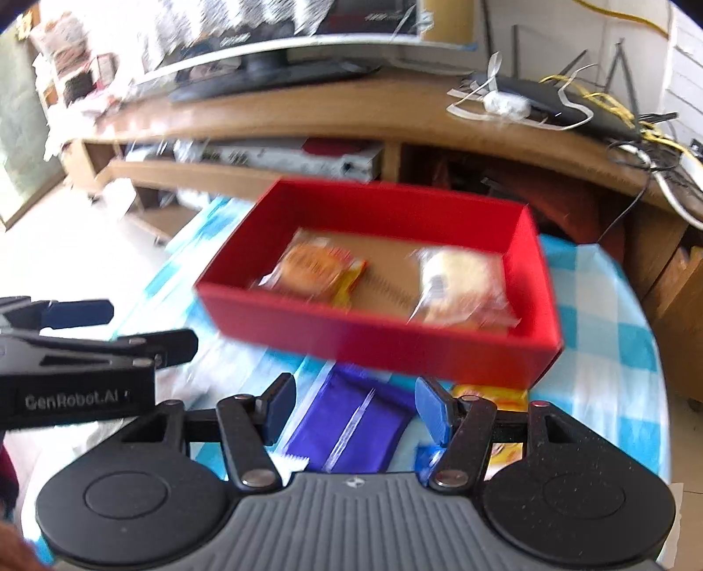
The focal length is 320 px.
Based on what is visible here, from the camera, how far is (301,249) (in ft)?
0.948

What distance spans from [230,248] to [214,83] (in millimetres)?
575

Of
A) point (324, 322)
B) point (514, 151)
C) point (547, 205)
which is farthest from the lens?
point (547, 205)

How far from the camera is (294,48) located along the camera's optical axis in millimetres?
615

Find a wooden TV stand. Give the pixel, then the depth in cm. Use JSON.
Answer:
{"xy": [352, 110], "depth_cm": 34.1}

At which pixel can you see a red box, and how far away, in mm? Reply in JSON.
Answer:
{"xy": [374, 338], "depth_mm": 229}

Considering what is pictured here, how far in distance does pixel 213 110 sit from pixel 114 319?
355mm

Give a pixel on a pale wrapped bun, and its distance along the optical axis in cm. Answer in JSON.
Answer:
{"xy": [459, 283], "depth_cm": 24.9}

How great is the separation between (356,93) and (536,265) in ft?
1.129

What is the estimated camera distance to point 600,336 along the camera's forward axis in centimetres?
26.6

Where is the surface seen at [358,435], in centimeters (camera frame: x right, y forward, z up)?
(0.3, 22.1, -9.2)

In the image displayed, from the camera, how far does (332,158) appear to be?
39.4cm

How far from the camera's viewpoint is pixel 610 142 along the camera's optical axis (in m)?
0.298

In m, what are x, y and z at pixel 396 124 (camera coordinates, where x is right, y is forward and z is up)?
(0.043, 0.300, 0.186)

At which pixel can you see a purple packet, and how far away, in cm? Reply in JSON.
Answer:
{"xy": [352, 422], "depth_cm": 22.8}

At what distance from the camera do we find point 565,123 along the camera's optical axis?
31.4cm

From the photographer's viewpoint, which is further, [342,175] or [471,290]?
[342,175]

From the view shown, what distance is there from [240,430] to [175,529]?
0.037 meters

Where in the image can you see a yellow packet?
[501,398]

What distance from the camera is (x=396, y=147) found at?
348 mm

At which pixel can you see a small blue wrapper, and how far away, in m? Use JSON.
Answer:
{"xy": [426, 457], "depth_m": 0.212}

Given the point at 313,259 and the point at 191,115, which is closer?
the point at 313,259

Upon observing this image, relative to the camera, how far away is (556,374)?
0.249 metres
